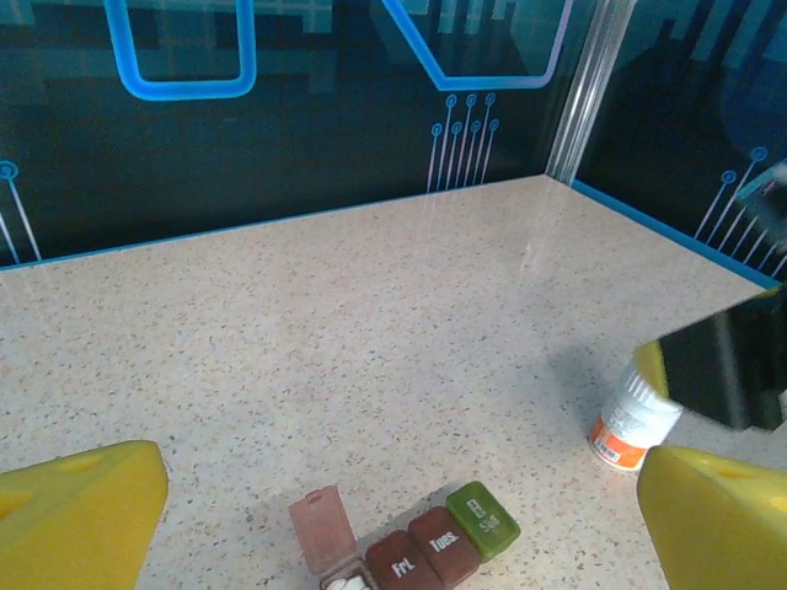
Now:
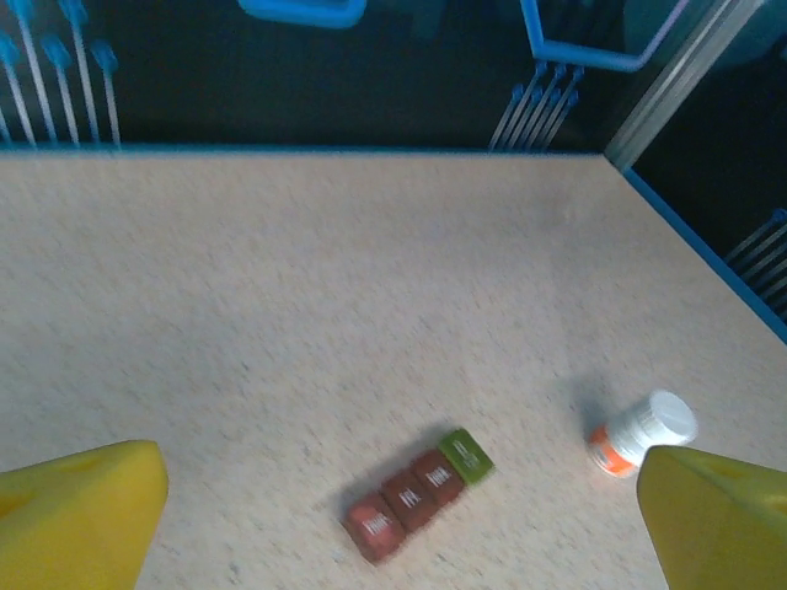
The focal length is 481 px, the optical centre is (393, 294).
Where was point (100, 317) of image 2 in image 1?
[1, 420]
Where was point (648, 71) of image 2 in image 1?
[559, 84]
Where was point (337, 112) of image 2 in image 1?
[261, 183]
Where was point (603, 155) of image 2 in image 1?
[544, 174]
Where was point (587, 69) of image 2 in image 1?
[497, 94]
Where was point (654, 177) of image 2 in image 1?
[600, 180]
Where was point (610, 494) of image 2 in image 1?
[629, 493]
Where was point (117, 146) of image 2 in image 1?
[37, 259]
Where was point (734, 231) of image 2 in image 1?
[692, 206]
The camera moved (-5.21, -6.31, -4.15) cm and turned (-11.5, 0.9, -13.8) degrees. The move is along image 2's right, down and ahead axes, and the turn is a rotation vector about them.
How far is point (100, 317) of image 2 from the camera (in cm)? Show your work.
Same point in image 1: (1, 420)
Lens distortion: small
Corrected for the turn = (1, 420) rotated by (11.5, -0.9, 13.8) degrees = (-14, 226)
Parallax in x = -14 - 100 = -114 px
Pixels from centre = -14 - 393 = -407 px
Depth = (focal length * move right - pixels from centre * move ahead) / parallax = (481 * (-5.21) - (-407) * (-4.15)) / (-114) = (-2506.01 - 1689.05) / (-114) = -4195.06 / (-114) = 36.8 cm
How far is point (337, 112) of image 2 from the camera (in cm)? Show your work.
Same point in image 1: (261, 183)
Lens distortion: small
Corrected for the turn = (261, 183) rotated by (11.5, -0.9, 13.8) degrees = (287, 42)
Parallax in y = 42 - 112 = -70 px
Pixels from centre = 42 - 294 = -252 px
Depth = (focal length * move down - pixels from centre * move ahead) / parallax = (481 * (-6.31) - (-252) * (-4.15)) / (-70) = (-3035.11 - 1045.8) / (-70) = -4080.91 / (-70) = 58.3 cm
